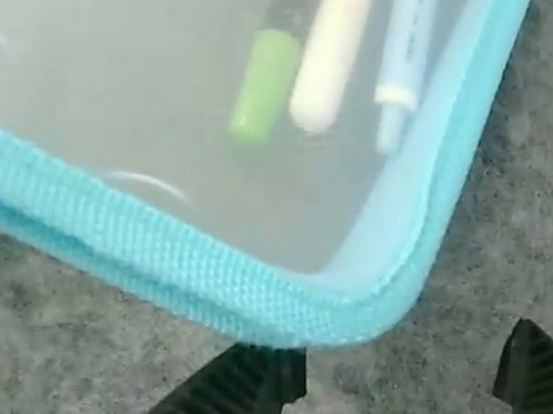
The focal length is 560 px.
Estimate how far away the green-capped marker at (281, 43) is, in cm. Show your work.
Physical size ≈ 1.4 cm
Endpoints: (256, 36), (302, 50)
Size in pixels = √((302 - 256)² + (50 - 36)²) = 48 px
Distance = focal length · physical size / size in pixels = 560 · 1.4 / 48 = 16.3 cm
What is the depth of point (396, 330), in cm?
18.0
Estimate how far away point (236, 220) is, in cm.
16.3
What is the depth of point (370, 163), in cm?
16.6
